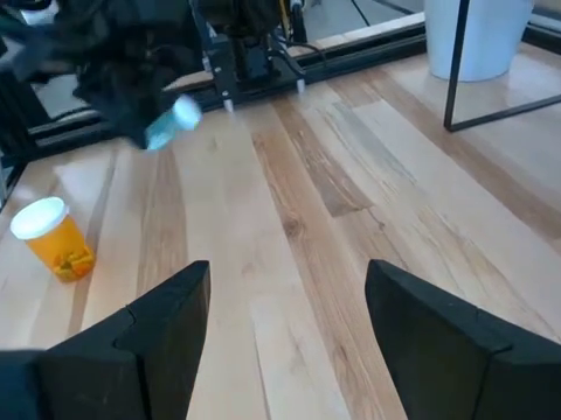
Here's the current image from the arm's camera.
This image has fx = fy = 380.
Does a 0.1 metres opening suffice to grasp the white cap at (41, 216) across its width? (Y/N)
Y
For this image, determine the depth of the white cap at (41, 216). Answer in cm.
31.0
